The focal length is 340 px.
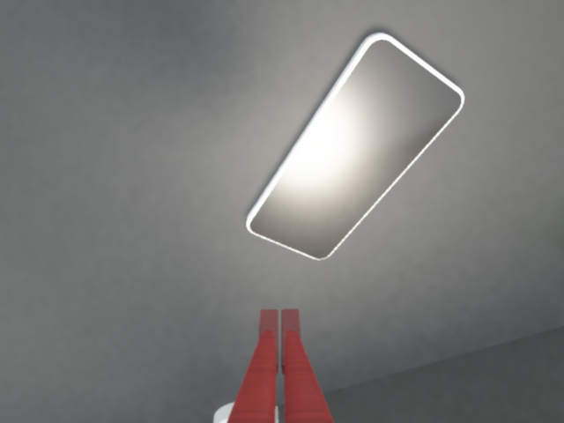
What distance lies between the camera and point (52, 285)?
29.1 centimetres

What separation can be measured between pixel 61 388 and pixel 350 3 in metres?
0.471

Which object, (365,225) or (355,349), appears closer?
(365,225)

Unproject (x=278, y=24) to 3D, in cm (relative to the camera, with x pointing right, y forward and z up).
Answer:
(-0.2, 18.6, 10.2)

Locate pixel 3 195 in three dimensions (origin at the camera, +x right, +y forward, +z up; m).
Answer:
(-0.194, 0.237, 0.011)

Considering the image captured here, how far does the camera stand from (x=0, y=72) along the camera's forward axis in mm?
191

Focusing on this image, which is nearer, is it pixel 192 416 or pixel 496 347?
pixel 496 347

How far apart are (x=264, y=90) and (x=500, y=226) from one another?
0.224 m

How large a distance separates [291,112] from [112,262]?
0.623 ft

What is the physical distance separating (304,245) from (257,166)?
0.076 metres

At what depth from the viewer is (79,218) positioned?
0.252m

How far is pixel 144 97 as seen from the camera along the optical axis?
8.03 inches

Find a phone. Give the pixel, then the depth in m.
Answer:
(354, 147), 0.223 m

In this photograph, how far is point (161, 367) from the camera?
37.5cm

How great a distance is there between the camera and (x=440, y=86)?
7.98 inches

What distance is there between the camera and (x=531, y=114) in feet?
0.740

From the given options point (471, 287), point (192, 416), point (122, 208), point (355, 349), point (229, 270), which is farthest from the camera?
point (192, 416)

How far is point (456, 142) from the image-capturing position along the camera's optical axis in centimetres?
23.4
